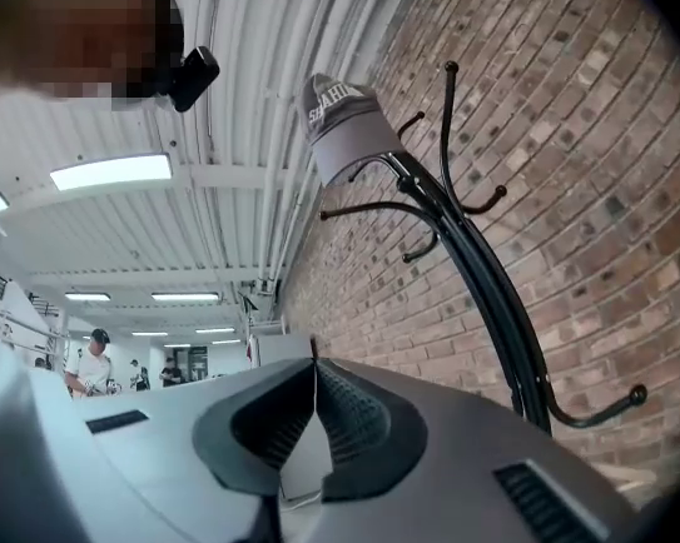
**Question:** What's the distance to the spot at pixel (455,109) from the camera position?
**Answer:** 18.7in

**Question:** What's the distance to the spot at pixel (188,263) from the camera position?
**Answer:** 99.0in

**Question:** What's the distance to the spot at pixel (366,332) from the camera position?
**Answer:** 41.4in

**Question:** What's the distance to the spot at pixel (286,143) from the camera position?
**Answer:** 53.6in

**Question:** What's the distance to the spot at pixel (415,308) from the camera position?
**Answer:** 29.0in

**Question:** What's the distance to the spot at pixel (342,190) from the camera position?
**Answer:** 47.6in

